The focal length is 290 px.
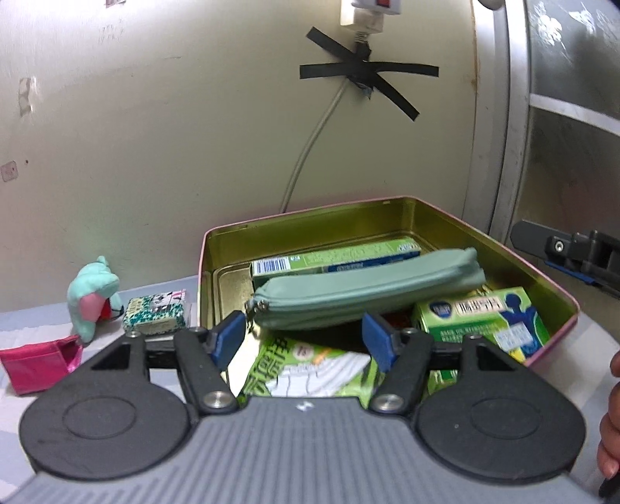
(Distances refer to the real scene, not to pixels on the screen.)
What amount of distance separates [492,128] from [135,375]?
0.568 m

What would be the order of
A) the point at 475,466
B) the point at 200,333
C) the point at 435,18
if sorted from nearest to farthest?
the point at 475,466 < the point at 200,333 < the point at 435,18

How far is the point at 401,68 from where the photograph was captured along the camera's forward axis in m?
0.344

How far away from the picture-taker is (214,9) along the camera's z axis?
0.787 ft

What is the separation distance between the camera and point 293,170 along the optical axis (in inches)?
14.64

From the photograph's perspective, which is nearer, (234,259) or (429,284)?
(429,284)

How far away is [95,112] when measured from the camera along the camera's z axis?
249 millimetres

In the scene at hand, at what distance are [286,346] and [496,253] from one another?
245 millimetres

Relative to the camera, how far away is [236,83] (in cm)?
29.5

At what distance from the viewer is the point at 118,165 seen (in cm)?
29.0

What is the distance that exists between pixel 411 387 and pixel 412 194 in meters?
0.441

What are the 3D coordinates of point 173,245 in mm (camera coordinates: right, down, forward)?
(-171, -5, 362)

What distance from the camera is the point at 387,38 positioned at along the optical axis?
31.6 cm

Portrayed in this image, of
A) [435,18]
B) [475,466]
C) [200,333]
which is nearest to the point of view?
[475,466]

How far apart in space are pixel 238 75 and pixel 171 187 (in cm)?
15.9

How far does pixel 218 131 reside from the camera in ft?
1.039

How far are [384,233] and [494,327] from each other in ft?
0.823

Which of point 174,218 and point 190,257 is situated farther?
point 190,257

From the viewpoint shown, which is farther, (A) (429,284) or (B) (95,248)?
(B) (95,248)

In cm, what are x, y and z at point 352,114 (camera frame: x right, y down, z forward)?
(6.9, -18.3, 35.9)

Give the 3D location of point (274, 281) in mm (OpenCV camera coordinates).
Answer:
(-27, 32, 281)

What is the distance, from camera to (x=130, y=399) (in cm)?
5.5

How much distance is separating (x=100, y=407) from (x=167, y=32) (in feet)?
1.175
